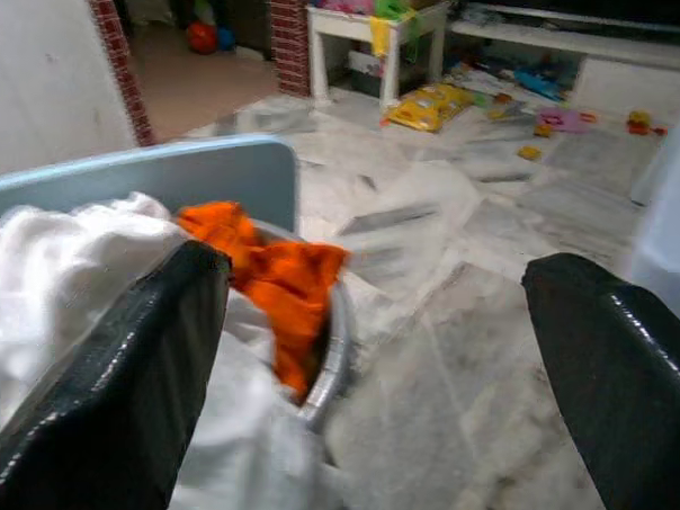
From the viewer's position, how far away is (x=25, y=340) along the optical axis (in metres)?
0.23

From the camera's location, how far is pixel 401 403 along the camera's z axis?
36.58 inches

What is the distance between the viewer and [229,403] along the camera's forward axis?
25.2 cm

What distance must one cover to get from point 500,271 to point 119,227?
1.06 m

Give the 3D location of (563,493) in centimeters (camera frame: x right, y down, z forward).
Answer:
(39.3, 42.0, 80.0)

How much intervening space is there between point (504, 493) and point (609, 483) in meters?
0.86

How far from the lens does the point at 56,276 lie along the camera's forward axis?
25.1 cm

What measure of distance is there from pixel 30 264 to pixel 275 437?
0.583 ft

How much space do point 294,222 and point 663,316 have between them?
1.691ft

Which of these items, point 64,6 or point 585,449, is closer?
point 585,449

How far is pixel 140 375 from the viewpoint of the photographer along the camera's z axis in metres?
0.06

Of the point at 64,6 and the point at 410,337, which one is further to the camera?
the point at 64,6

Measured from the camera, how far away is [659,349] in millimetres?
63

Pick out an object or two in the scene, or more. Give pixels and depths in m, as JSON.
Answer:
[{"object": "basket", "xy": [327, 361], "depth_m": 0.345}]

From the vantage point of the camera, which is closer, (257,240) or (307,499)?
(307,499)

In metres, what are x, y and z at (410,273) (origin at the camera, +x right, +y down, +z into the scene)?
(0.184, 0.048, 1.202)

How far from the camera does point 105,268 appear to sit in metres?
0.27

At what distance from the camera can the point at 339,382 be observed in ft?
1.08
